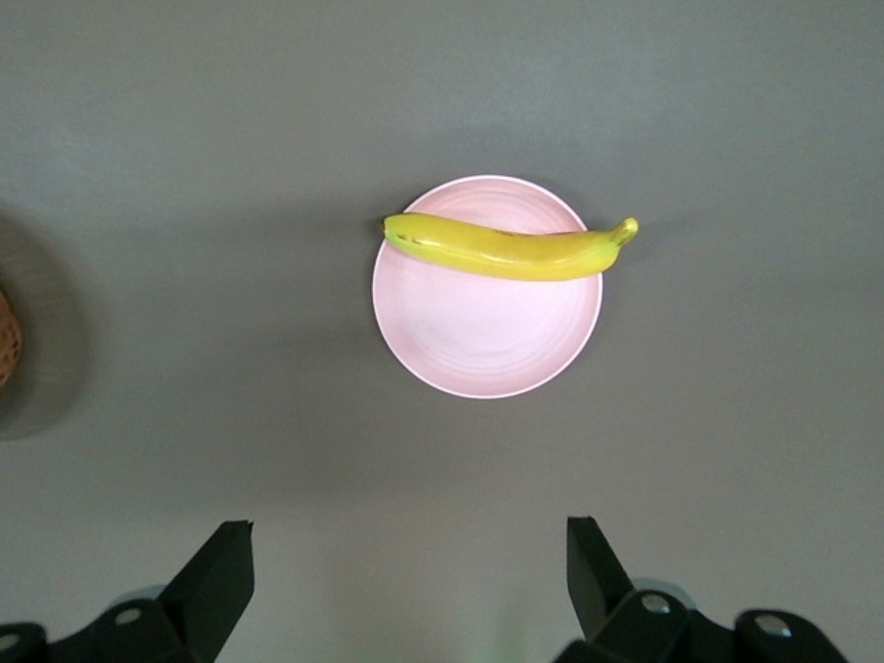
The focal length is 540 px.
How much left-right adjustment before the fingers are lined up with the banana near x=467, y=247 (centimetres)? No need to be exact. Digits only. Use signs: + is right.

+3

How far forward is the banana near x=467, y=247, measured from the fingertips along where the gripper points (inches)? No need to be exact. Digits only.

11

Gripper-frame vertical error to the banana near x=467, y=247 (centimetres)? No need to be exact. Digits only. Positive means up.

+10

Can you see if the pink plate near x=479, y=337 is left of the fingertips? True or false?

False

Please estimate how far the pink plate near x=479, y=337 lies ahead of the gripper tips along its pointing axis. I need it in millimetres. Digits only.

332

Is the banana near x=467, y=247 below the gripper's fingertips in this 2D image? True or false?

False

